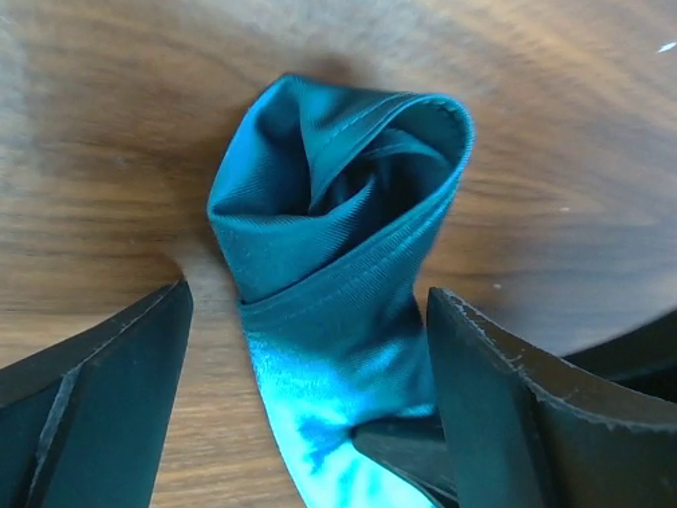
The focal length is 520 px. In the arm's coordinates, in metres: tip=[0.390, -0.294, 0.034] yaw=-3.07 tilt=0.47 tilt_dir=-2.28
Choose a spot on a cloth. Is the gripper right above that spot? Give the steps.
Cloth: at (337, 181)
Where the gripper would land: (307, 299)
Error right in the image: about 0.007 m
Error up in the image: about 0.038 m
Image right, in the arm's axes = (cos(yaw), sin(yaw)) = (cos(-3.07), sin(-3.07)) = (-0.997, -0.072)
Image up, in the arm's axes = (-sin(yaw), cos(yaw)) = (0.072, -0.997)
Move = error right * image right + error up * image up = 0.007 * (-0.997, -0.072) + 0.038 * (0.072, -0.997) = (-0.004, -0.038) m
Target = tip + move = (0.390, -0.294) + (-0.004, -0.038) = (0.386, -0.332) m
Distance to move = sqrt((-0.004)^2 + (-0.038)^2) = 0.038 m
Lined up (within 0.02 m)? 0.038 >= 0.02, so no
